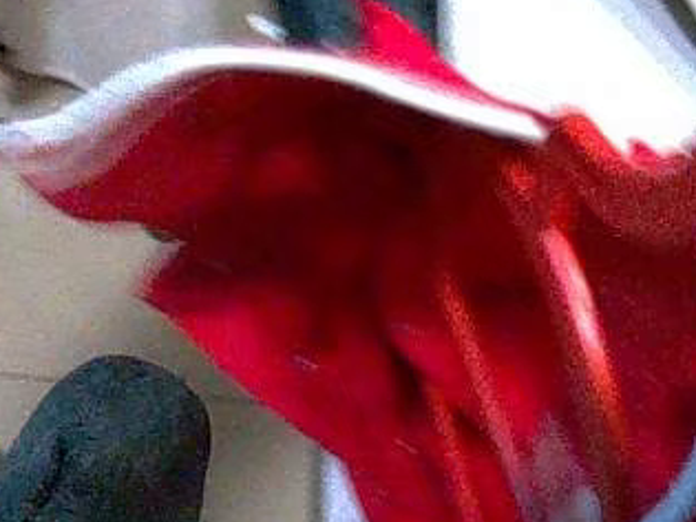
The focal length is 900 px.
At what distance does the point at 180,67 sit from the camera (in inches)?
4.44

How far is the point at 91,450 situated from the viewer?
80 mm

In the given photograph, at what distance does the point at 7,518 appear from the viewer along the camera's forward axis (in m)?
0.071

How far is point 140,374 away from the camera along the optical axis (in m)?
0.095

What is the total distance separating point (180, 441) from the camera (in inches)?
3.60

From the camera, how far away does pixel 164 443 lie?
0.088 meters

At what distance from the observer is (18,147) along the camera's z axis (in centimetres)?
13.1

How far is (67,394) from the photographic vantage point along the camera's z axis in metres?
0.090
